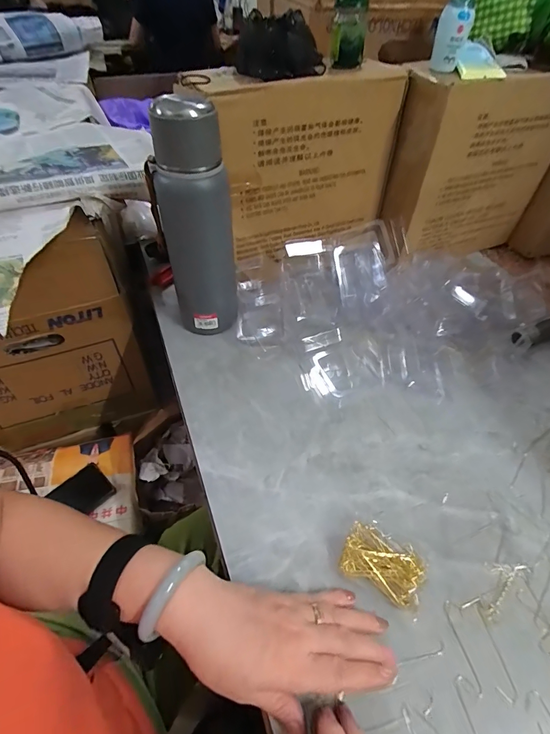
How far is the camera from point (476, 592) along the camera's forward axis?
331mm

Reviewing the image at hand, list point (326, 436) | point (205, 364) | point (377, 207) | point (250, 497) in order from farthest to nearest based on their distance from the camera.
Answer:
point (377, 207), point (205, 364), point (326, 436), point (250, 497)

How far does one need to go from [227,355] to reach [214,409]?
0.299 ft

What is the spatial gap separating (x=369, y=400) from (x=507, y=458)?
16.4cm

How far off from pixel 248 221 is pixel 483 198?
0.401m

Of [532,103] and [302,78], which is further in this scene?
[532,103]

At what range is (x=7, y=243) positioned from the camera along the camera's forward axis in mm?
430

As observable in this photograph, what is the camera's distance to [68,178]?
48.6 cm

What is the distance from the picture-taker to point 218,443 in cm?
42.7

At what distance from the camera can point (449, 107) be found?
0.473 m

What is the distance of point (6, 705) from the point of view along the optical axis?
20.3cm

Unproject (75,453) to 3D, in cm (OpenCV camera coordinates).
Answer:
(-37.7, 16.3, 70.6)

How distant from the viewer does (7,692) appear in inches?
8.09

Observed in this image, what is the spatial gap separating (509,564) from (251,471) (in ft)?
0.852

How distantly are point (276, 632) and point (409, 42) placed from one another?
0.856m

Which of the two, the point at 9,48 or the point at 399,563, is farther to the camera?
the point at 9,48

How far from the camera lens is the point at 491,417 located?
1.503 feet

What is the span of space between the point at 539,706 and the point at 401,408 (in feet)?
0.906

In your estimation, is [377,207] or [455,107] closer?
[455,107]

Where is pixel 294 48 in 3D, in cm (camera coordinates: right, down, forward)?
(2.4, -37.8, 44.2)

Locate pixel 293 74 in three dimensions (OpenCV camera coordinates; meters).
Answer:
(0.023, -0.361, 0.460)

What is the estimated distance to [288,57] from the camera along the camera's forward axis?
446 mm

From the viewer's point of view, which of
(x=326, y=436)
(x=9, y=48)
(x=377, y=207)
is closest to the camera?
(x=326, y=436)
